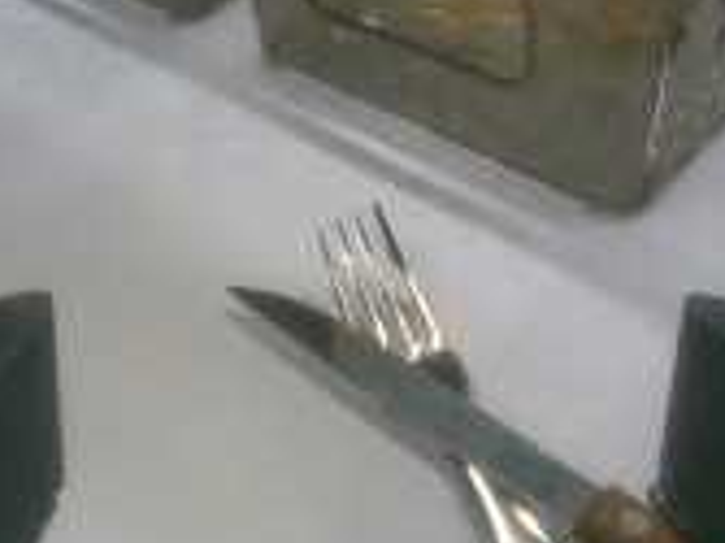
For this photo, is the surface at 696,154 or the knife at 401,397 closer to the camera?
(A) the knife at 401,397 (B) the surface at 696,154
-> (A)
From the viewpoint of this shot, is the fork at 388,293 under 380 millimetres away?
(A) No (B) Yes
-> (B)
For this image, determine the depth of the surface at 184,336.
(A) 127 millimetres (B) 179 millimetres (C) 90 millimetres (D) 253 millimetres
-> (D)
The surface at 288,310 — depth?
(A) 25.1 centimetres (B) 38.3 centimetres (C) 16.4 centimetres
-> (A)
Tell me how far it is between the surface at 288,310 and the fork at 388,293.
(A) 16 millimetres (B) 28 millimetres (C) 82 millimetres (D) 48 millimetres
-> (B)
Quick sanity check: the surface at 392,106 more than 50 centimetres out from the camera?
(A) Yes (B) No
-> (B)
